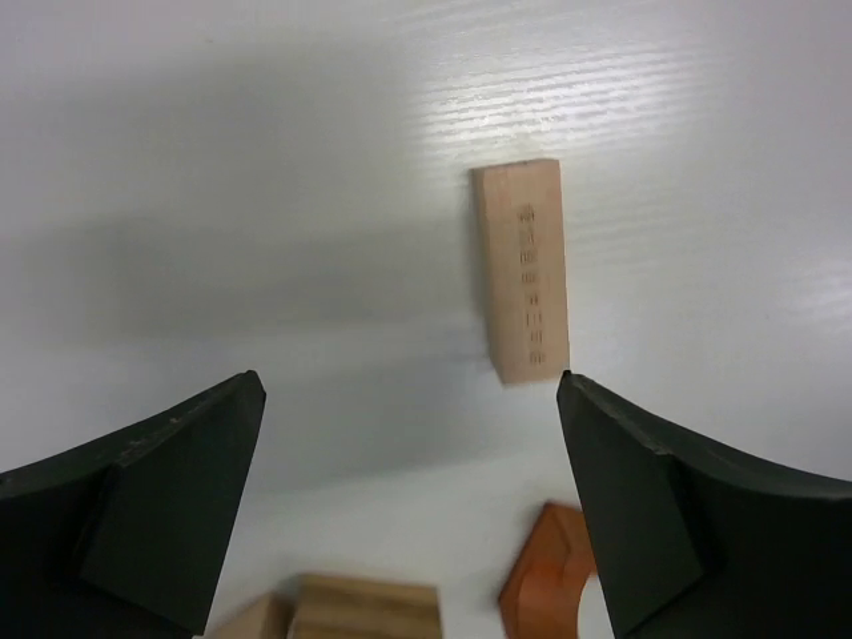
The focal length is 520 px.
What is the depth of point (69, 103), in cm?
15.6
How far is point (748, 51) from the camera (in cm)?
16.8
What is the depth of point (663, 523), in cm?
8.3
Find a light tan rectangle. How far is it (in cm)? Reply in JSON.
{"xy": [519, 196], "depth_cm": 16.4}
